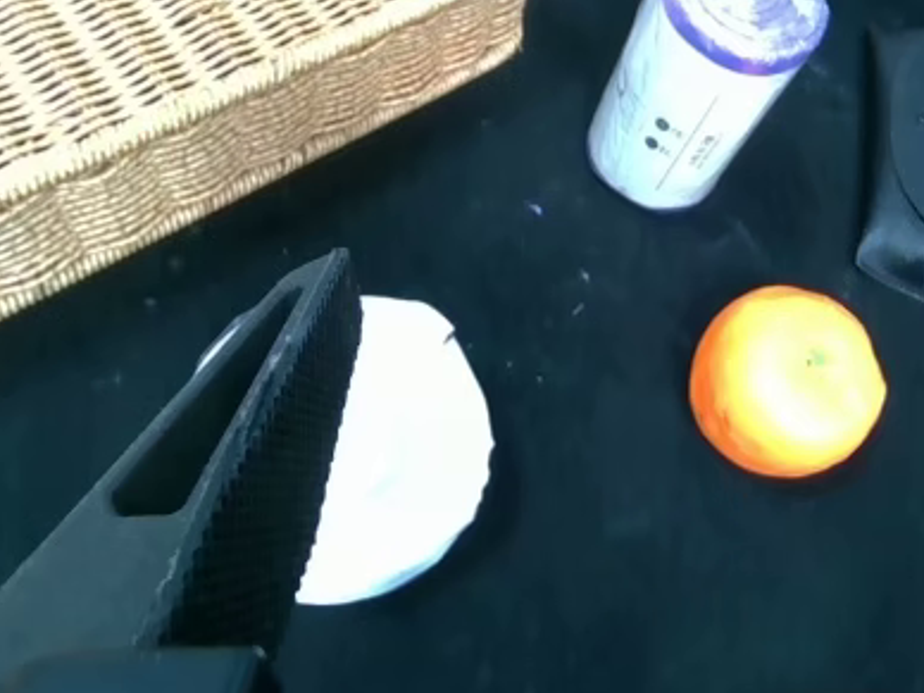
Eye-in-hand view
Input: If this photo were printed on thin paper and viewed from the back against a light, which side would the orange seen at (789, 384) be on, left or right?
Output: left
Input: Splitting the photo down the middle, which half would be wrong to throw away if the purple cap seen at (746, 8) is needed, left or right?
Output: right
